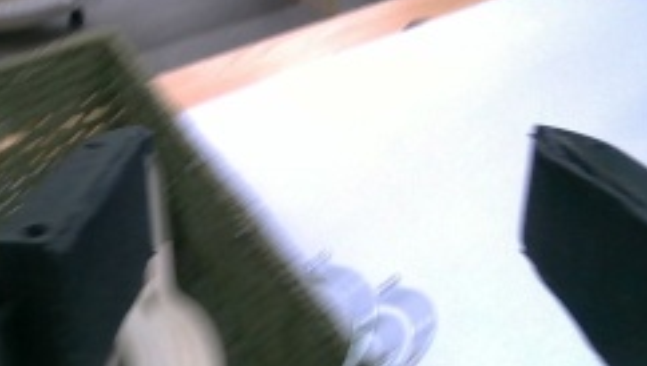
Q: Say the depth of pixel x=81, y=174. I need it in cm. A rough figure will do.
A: 8
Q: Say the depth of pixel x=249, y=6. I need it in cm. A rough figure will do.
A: 195
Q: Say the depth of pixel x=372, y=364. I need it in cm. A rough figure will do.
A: 19
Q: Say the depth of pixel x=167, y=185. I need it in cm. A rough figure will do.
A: 33
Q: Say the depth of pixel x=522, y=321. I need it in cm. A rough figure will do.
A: 35
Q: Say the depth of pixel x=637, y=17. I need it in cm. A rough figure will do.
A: 64
